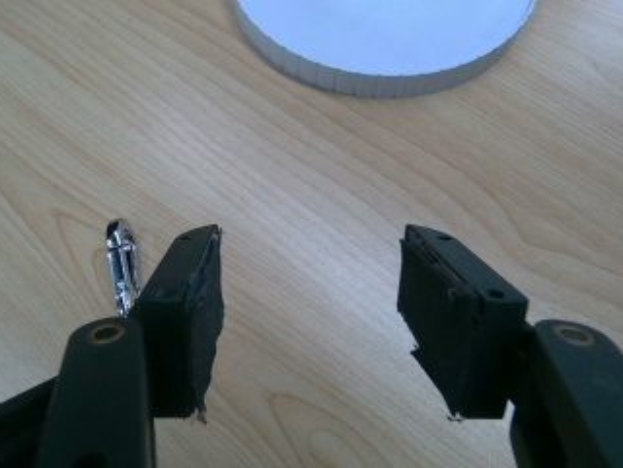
If you stretched a string from the clip seen at [121, 266] straight to the spot at [180, 379], how long would it be? -> 4.5 inches
how far apart the spot at [349, 367] and the spot at [328, 61] -> 5.6 inches
In terms of distance from the camera, by what margin does the spot at [254, 275] exceed the spot at [180, 379]? -> 4.4 inches
Estimate the distance between the camera and the clip seen at [121, 266]. -> 6.7 inches
